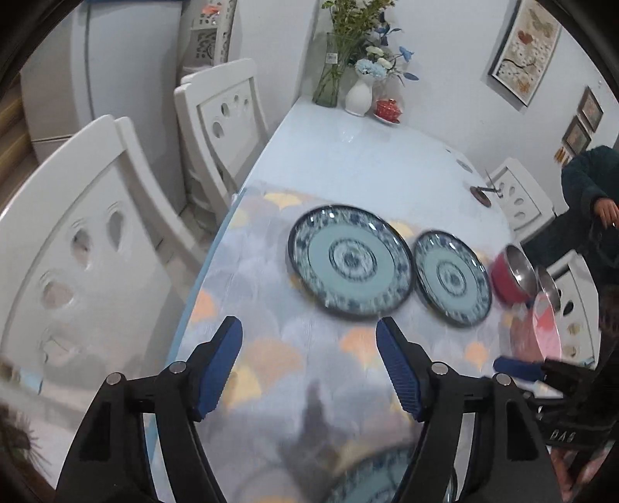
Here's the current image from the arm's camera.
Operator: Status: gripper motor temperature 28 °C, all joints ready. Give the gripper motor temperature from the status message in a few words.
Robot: 28 °C
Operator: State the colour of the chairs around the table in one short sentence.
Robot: The chairs are white.
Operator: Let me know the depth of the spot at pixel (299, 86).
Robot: 649 mm.
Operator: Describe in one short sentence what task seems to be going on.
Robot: Tableware seems to be getting arranged or picked up on a dining table with grippers.
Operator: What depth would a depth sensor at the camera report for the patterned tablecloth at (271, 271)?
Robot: 275 mm.
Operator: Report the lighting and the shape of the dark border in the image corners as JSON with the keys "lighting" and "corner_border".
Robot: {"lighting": "bright", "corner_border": "curved"}
